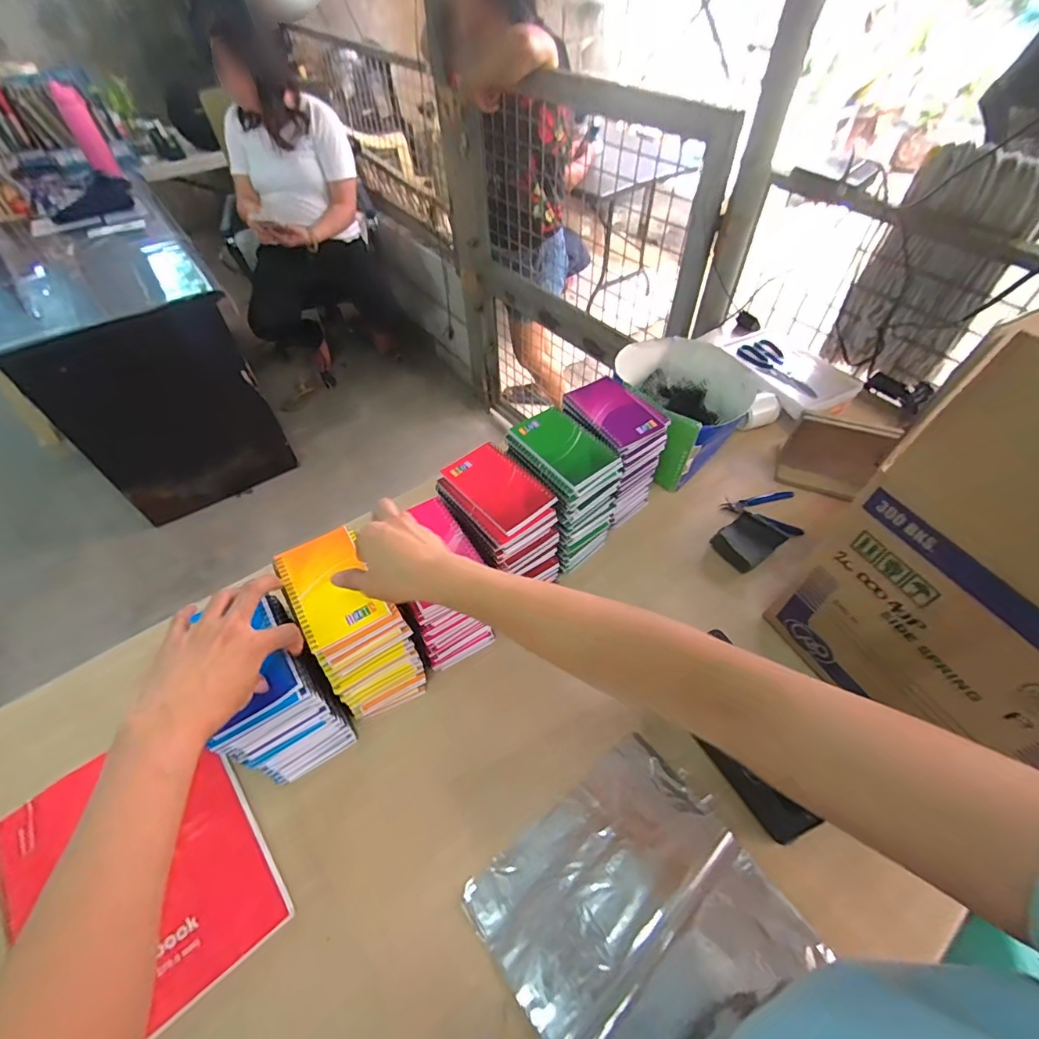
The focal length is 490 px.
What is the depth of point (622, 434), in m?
0.706
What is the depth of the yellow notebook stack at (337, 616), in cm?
60.1
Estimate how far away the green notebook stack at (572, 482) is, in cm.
71.4
